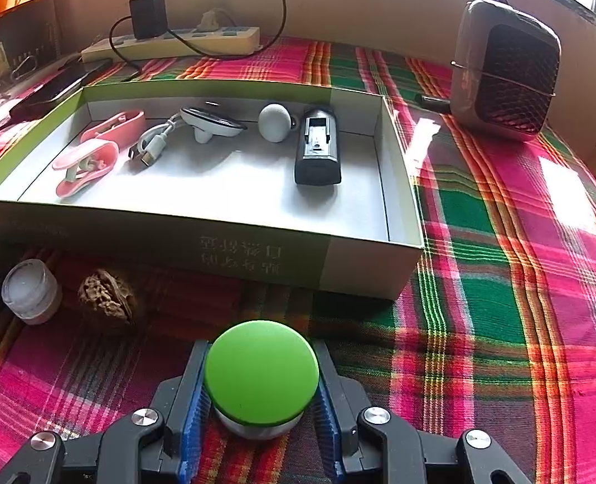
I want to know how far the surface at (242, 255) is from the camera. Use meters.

0.137 meters

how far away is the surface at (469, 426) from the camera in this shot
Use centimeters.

11.2 centimeters

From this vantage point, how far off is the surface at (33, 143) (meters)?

0.181 meters

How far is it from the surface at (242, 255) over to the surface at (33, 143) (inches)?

7.2 inches

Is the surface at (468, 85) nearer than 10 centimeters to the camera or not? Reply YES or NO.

NO

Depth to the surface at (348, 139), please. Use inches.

9.5 inches

